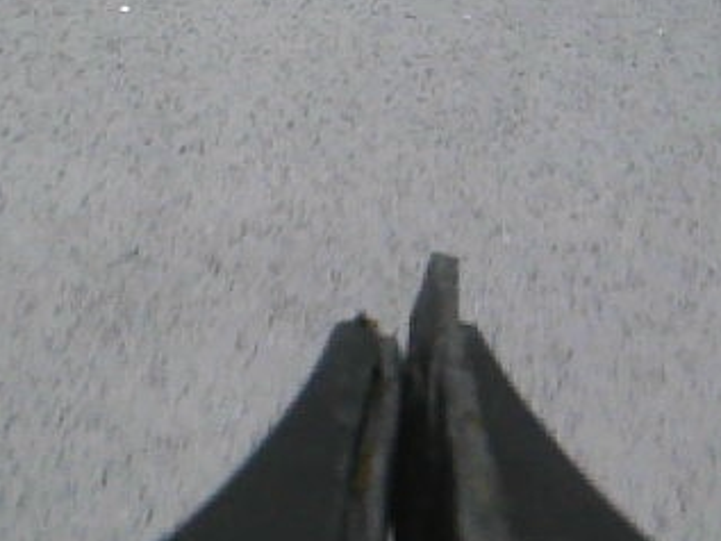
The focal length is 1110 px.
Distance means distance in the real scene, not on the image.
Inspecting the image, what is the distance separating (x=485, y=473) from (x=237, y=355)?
27.1cm

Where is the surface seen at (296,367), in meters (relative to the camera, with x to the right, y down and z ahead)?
(-0.020, 0.030, 0.353)

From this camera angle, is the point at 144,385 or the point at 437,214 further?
the point at 437,214

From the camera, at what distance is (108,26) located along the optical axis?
1.555ft

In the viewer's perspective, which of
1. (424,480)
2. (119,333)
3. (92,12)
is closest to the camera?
(424,480)

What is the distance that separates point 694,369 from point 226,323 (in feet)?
0.502

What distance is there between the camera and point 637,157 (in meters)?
0.444

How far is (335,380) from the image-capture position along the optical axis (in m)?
0.108

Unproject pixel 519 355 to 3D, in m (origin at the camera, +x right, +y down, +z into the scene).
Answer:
(0.052, 0.027, 0.364)

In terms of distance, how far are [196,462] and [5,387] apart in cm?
6.2

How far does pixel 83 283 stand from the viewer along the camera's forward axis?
370 mm

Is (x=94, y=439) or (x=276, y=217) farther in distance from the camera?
(x=276, y=217)

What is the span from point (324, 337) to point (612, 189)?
0.139 metres

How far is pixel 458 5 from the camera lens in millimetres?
514

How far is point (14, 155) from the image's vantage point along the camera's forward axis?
0.410 metres

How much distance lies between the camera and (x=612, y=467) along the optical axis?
1.103ft

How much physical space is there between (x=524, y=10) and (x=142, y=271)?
9.48 inches

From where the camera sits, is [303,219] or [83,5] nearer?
[303,219]

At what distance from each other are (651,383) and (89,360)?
176 mm

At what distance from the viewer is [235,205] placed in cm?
40.3

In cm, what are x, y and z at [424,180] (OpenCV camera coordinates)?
(2.4, -3.4, 42.2)

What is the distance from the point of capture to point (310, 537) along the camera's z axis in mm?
78

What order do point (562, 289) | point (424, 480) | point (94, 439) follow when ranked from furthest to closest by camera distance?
point (562, 289), point (94, 439), point (424, 480)
